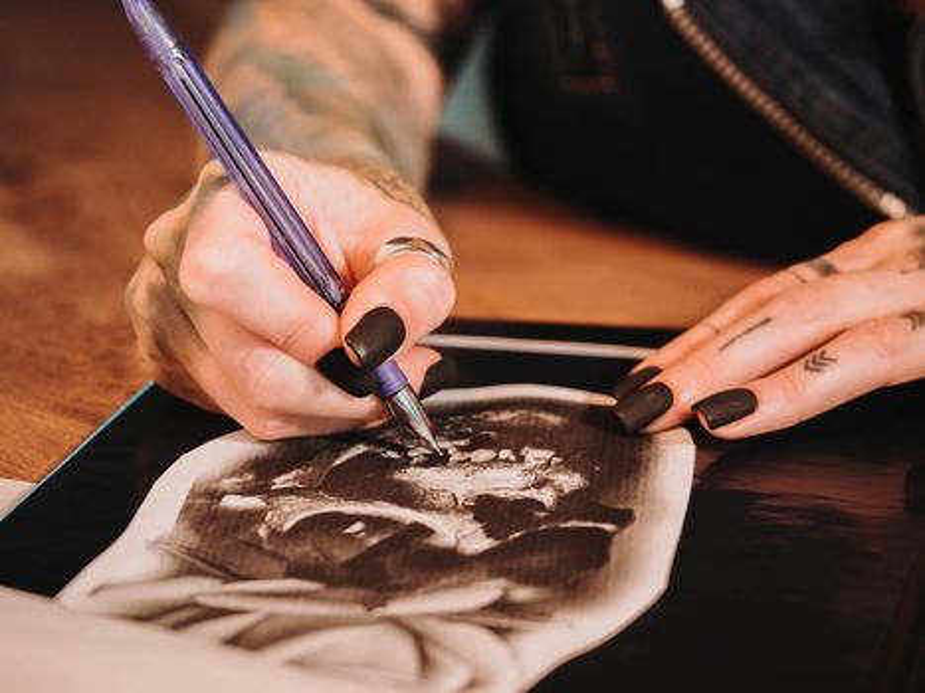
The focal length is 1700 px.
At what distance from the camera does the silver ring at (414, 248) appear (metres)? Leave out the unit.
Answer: 0.471
